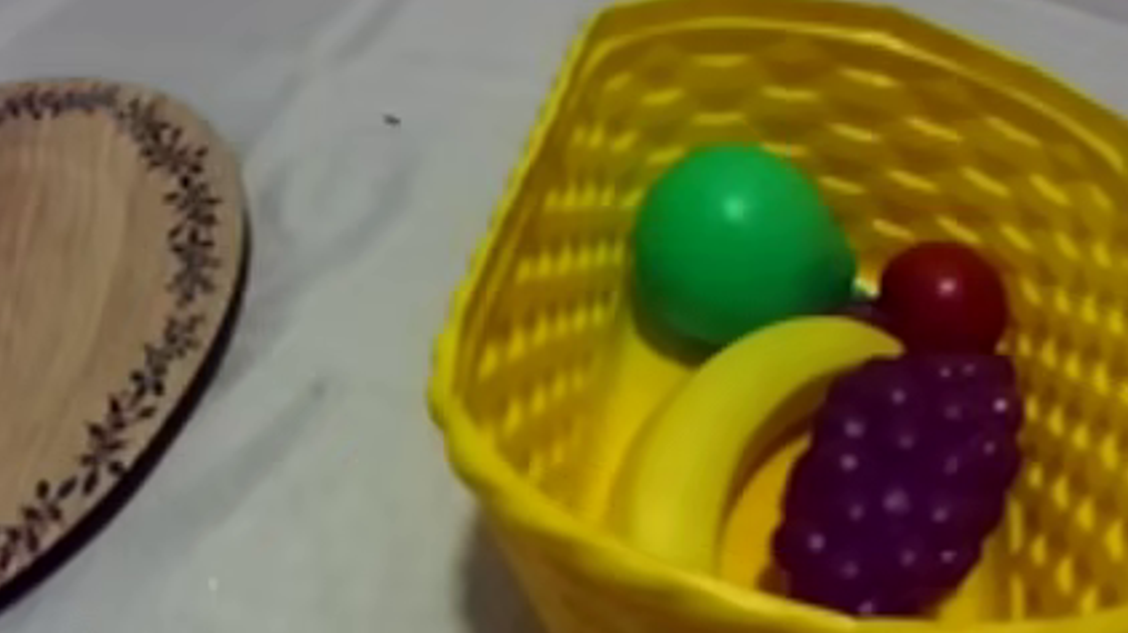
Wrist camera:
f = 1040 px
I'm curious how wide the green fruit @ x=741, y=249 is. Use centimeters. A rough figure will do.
Close to 7 cm.
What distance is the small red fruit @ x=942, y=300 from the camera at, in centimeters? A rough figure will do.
Approximately 34 cm.
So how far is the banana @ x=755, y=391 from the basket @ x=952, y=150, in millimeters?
Estimated: 118 mm.
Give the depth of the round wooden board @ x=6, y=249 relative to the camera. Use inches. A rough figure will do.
Estimated at 14 in.
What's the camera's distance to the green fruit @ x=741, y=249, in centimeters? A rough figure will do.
32 cm or so.
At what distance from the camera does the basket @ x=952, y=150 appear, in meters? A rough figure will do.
0.34 m or so.
